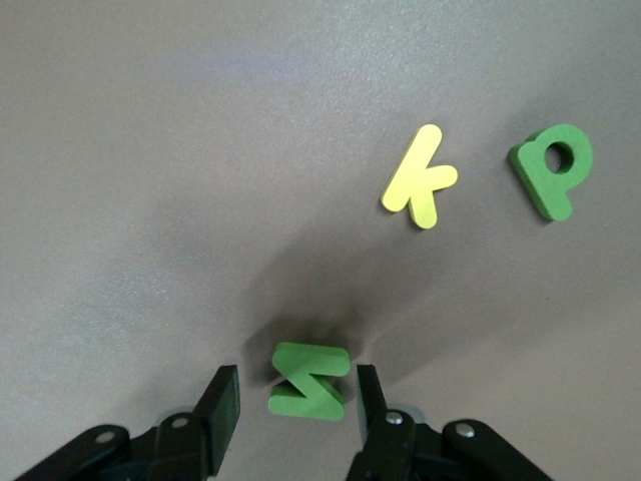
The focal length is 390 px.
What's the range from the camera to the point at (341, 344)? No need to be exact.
Looks like 16 centimetres.

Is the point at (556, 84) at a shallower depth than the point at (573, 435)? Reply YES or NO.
YES

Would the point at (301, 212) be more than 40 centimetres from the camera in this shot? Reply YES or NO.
NO

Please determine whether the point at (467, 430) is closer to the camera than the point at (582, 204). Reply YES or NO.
YES

